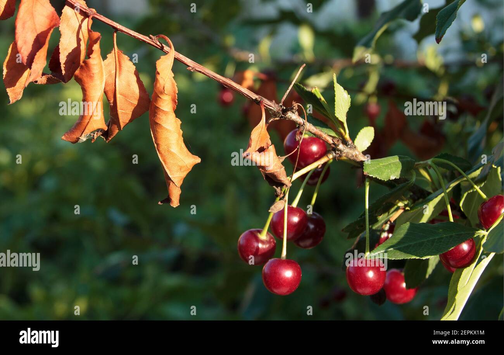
What's the distance between the cherry stem @ (367, 218) and the thin twig @ (292, 83)?
approx 7.3 centimeters
Is the ripe red cherry @ (305, 149) less than 60 centimeters from the camera? Write 1 for yes and 0 for no.
1
distance from the ripe red cherry @ (305, 149) to the serrated green leaf @ (423, 240)?
Just about 8.0 centimeters.
Distance from camera to the curled brown leaf @ (168, 129): does it exceed 10 centimeters? Write 1 for yes and 0 for no.
1
What's the camera depth reading for the cluster of cherries @ (297, 225)?
Approximately 38.0 centimeters.
